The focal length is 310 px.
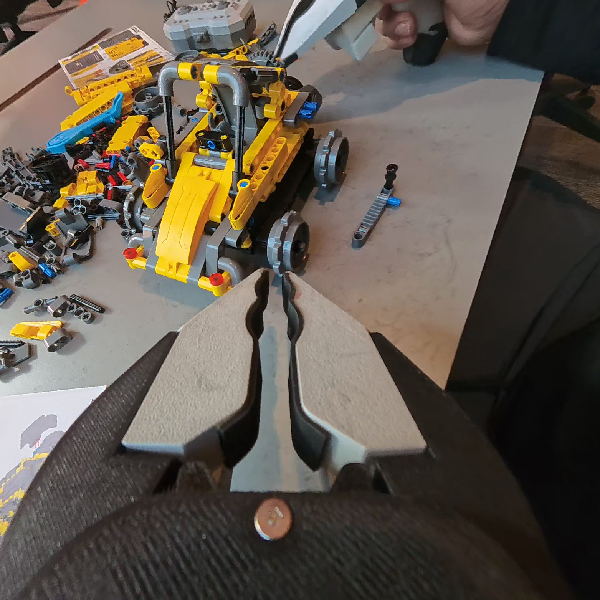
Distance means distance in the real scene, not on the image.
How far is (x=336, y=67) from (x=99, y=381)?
0.361m

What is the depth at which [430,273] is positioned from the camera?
0.638ft

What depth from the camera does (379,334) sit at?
0.097m

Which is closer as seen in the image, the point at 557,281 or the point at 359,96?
the point at 557,281

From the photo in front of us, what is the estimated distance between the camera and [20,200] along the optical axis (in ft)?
0.813

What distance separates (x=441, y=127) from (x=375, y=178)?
0.076 metres

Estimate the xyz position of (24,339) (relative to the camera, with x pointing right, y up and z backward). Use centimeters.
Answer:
(-19.1, -2.8, -19.9)

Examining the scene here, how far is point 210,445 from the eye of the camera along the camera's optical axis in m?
0.064

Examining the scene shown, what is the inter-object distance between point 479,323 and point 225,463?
0.852 ft

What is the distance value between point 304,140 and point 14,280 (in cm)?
24.2

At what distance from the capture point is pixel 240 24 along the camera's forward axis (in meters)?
0.346

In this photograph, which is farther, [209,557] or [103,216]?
[103,216]

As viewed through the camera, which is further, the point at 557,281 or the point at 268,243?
the point at 557,281

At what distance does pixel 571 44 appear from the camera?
257 mm

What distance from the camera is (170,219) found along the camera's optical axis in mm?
176

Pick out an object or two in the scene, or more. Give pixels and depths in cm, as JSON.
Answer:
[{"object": "grey toothed bar", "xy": [375, 210], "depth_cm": 21.5}, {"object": "grey table", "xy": [407, 134], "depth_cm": 26.0}]

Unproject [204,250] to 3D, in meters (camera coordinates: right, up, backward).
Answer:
(-0.057, 0.029, -0.177)

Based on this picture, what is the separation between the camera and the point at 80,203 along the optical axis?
0.252 meters
